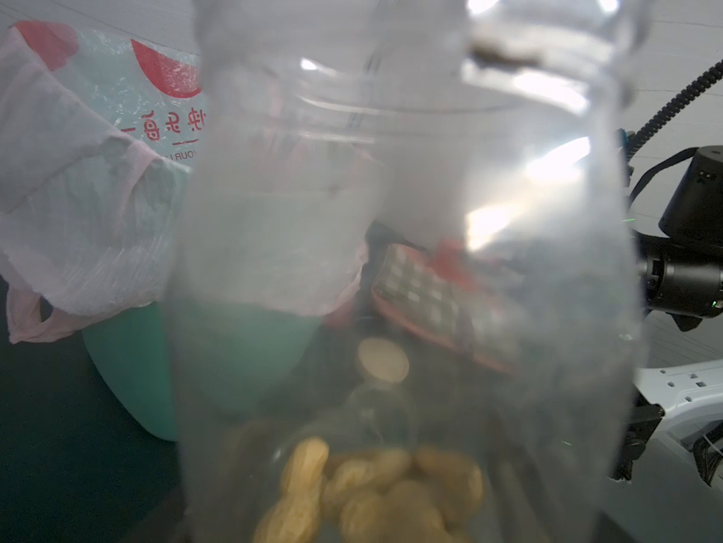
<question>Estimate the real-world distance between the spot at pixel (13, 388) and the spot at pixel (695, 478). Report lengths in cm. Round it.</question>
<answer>~95 centimeters.</answer>
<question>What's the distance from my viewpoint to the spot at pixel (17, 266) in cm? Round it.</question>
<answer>~15 centimeters.</answer>
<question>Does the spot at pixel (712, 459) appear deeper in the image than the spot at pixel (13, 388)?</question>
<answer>Yes.</answer>
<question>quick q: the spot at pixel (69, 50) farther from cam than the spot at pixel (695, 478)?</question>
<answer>No.</answer>
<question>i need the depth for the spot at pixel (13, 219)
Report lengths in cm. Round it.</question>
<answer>~15 centimeters.</answer>
